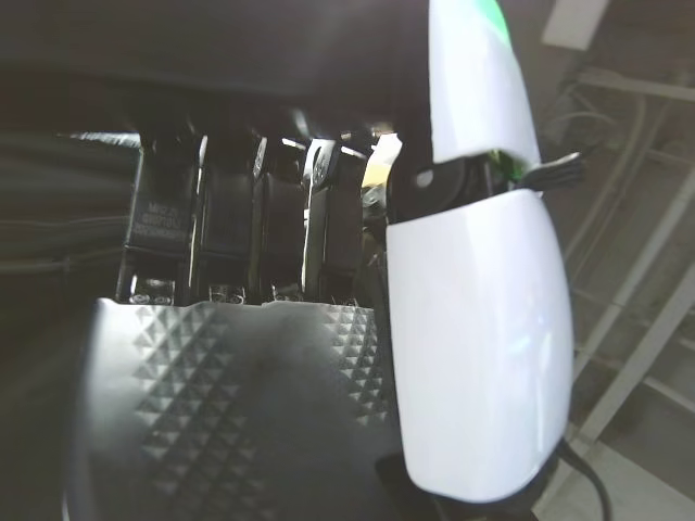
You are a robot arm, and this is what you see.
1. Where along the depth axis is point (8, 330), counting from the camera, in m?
It's about 0.40 m away.
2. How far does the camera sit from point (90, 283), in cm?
Somewhere near 49 cm.
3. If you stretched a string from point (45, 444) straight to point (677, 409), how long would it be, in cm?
~289 cm
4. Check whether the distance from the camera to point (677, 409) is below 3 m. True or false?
true
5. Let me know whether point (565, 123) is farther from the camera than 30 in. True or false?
true
